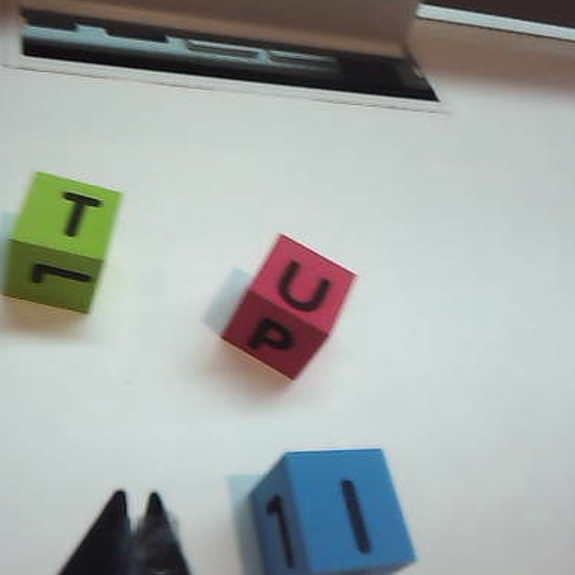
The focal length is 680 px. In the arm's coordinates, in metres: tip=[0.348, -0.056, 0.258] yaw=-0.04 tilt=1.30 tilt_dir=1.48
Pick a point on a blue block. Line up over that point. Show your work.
Blue block: pixel (327, 523)
Spot straight below the gripper: below the picture
Error right in the picture ≈ 0.104 m
Error up in the picture ≈ 0.084 m
Picture right, in the arm's axes = (cos(yaw), sin(yaw)) = (cos(-0.04), sin(-0.04)) = (0.999, -0.040)
Picture up, in the arm's axes = (-sin(yaw), cos(yaw)) = (0.040, 0.999)
Move = error right × picture right + error up × picture up = 0.104 × (0.999, -0.040) + 0.084 × (0.040, 0.999) = (0.107, 0.080) m
Goal = tip + move = (0.348, -0.056) + (0.107, 0.080) = (0.455, 0.024) m
Length of the move = √(0.107² + 0.080²) = 0.134 m
Lined up already (within 0.02 m)? 0.134 ≥ 0.02, so no
